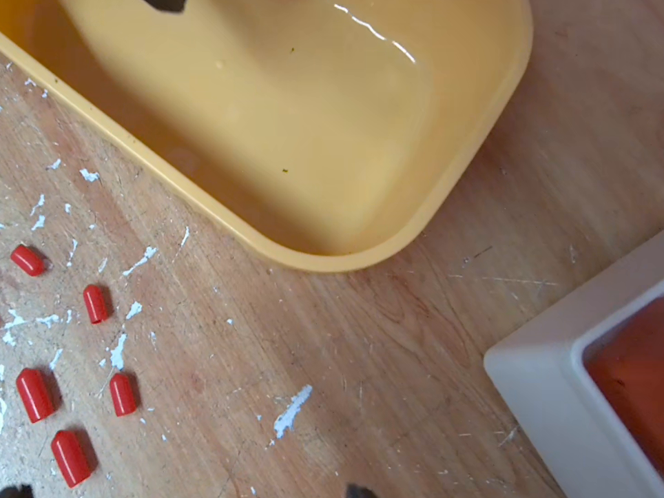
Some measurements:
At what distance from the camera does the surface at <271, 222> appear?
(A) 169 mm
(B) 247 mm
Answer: (B)
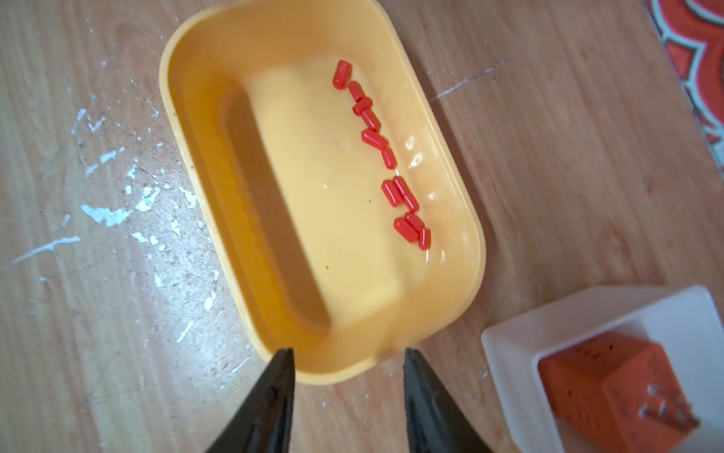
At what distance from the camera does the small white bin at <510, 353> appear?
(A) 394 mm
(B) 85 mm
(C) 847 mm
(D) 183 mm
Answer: (D)
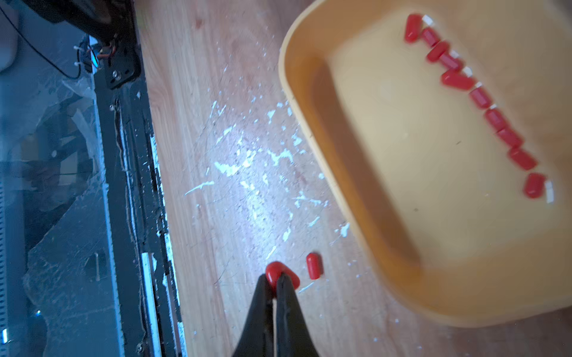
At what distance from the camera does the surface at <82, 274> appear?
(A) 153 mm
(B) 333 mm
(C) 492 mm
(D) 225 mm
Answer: (B)
